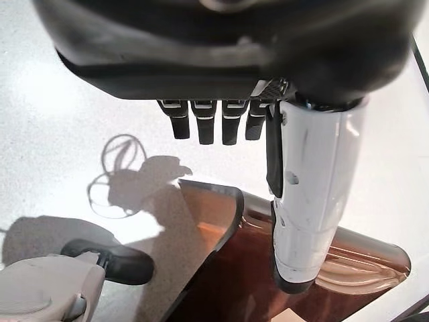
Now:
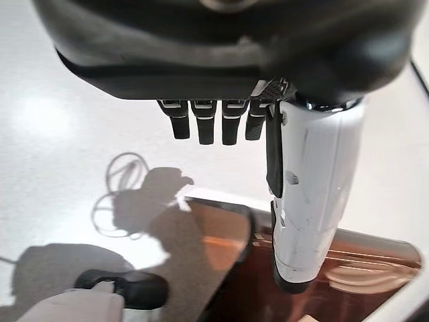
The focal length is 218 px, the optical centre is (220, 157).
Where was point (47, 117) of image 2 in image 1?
[47, 84]
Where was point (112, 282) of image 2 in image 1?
[98, 254]
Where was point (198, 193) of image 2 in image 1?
[193, 177]
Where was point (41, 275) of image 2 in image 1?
[29, 240]
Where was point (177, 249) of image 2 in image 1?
[166, 230]
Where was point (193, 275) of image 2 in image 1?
[179, 257]
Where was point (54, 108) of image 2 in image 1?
[55, 76]
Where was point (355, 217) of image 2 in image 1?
[348, 218]
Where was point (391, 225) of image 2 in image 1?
[383, 230]
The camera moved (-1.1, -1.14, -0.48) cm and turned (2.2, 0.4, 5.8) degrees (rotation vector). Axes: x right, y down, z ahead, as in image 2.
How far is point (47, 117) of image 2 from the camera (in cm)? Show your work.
Match in image 1: (47, 84)
Lens distortion: small
Corrected for the turn = (47, 84) rotated by (-2.2, -0.4, -5.8) degrees = (40, 111)
Parallax in x = 40 - 47 = -7 px, too small to triangulate
Depth: about 47.7 cm
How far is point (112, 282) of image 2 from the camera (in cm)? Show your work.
Match in image 1: (98, 254)
Lens distortion: small
Corrected for the turn = (98, 254) rotated by (-2.2, -0.4, -5.8) degrees = (105, 277)
Parallax in x = 105 - 112 = -7 px, too small to triangulate
Depth: about 40.1 cm
